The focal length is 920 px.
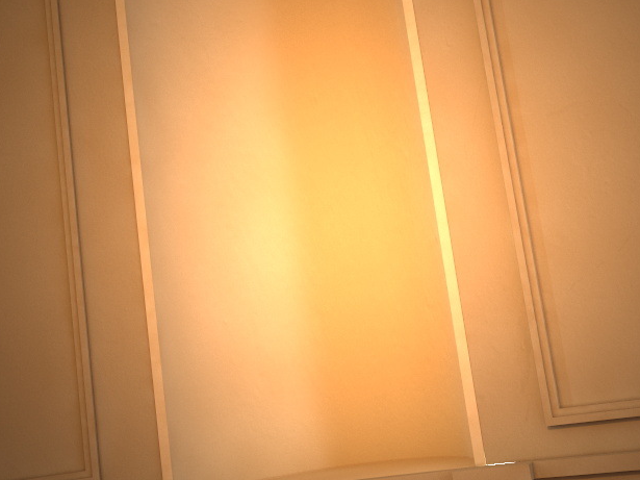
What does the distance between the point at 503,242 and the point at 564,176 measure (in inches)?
9.8

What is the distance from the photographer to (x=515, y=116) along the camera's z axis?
102 inches

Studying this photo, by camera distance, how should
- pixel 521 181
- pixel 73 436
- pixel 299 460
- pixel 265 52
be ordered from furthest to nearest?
pixel 265 52 → pixel 299 460 → pixel 73 436 → pixel 521 181

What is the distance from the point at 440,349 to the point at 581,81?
0.95m

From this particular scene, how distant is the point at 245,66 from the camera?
335 centimetres

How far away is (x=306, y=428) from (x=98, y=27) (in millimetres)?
1497

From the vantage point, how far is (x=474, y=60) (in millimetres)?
2649

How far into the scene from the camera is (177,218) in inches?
121

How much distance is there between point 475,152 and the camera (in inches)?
103

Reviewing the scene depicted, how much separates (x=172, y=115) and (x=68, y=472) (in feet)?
3.93

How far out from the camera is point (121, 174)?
9.66ft

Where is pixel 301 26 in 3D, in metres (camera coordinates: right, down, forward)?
(-0.07, -0.78, 3.37)

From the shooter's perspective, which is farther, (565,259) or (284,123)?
(284,123)

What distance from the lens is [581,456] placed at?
94.6 inches

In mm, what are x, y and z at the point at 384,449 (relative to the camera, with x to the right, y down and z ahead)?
(217, 700, 3095)

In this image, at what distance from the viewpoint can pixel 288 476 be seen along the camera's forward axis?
3.09m

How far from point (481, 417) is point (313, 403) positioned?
78 centimetres

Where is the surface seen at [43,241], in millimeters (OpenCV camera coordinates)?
(-864, 3, 2932)

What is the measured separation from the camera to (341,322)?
320 cm

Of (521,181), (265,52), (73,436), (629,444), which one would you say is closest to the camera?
(629,444)

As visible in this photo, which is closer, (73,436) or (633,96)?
(633,96)

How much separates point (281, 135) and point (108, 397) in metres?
1.10

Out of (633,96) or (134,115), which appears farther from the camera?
(134,115)
